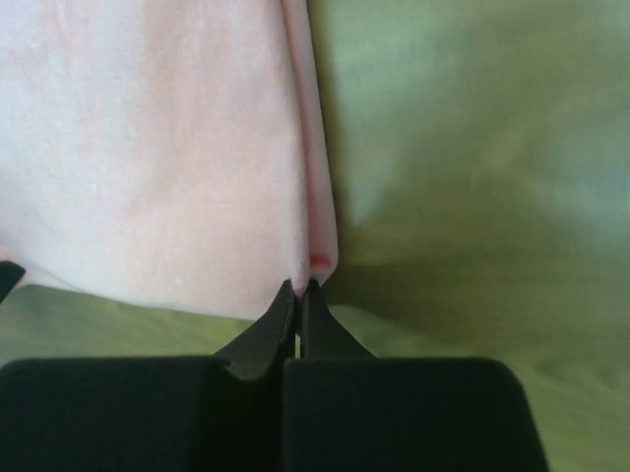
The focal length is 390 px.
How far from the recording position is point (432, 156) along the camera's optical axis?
11.4 cm

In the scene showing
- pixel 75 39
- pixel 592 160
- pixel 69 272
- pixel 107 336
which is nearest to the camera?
pixel 592 160

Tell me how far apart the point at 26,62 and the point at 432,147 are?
0.17m

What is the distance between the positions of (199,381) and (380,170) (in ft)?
0.33

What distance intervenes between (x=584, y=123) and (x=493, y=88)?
0.02 metres

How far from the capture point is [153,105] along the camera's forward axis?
139 mm

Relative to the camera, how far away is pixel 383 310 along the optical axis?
0.469ft

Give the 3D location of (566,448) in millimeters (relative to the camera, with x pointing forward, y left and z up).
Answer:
(131, -86, -73)

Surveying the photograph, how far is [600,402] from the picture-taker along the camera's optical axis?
0.12m

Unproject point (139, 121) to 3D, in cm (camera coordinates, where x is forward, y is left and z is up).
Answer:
(14.5, 6.7, 4.4)

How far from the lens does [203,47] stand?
12.1 centimetres

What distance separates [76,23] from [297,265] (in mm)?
122

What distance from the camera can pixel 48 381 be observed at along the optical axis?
3.3cm

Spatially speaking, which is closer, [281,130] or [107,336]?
[281,130]

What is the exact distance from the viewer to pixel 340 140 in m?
0.12

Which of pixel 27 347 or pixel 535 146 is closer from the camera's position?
pixel 535 146

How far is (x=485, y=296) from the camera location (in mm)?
123
